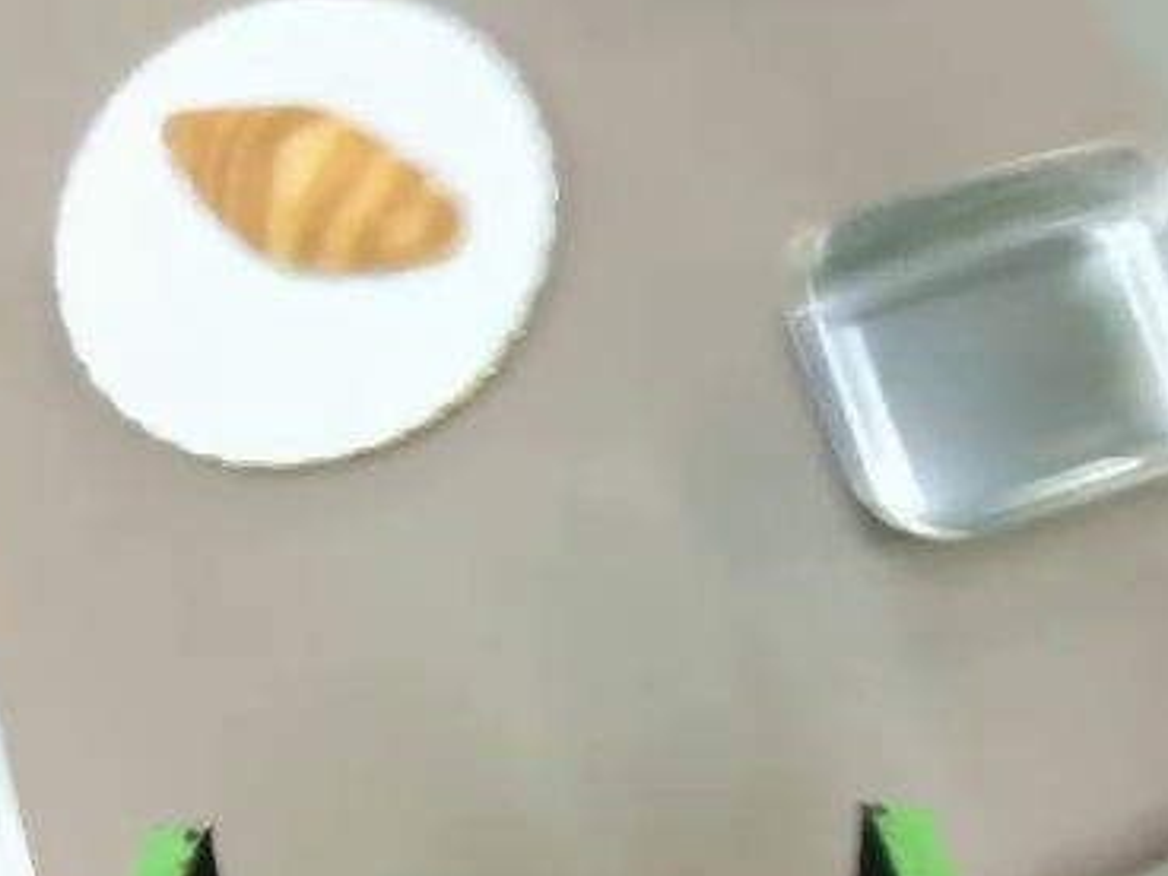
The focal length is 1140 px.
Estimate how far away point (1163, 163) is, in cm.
38.4
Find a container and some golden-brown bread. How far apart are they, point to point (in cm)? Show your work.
Container: at (1036, 338), depth ≈ 43.0 cm
Golden-brown bread: at (309, 188), depth ≈ 44.1 cm
Difference in the image plane ≈ 30.4 cm
Depth difference = 44.1 − 43.0 = 1.1 cm
Straight-line distance = √(difference in the image plane² + depth difference²) = √(30.4² + 1.1²) = 30.4 cm
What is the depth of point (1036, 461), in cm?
42.2
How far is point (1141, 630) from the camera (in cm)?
40.7
